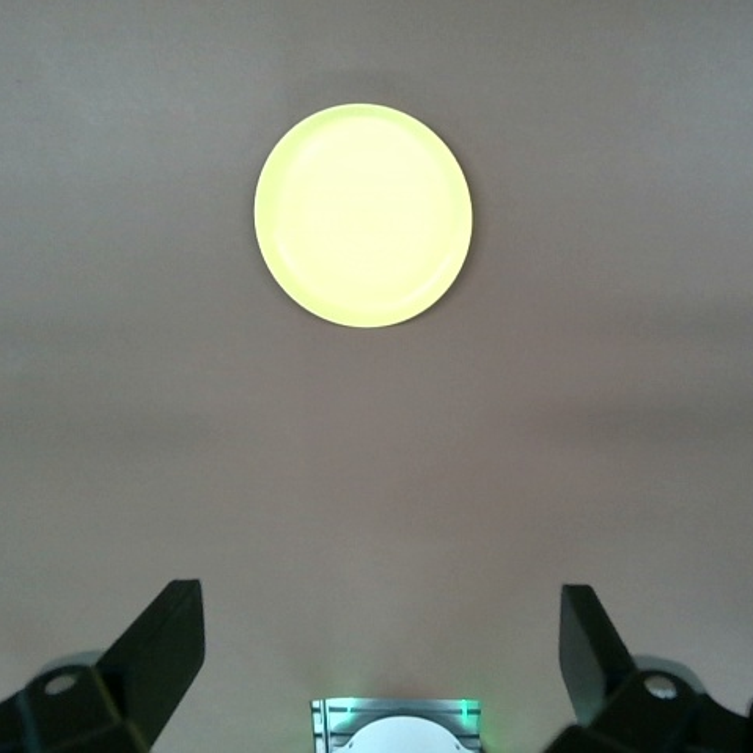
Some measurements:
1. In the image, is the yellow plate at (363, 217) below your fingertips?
no
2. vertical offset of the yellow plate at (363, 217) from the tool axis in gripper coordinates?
up by 15.6 centimeters
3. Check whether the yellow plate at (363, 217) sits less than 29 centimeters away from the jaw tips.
no
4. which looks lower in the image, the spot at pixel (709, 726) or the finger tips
the spot at pixel (709, 726)
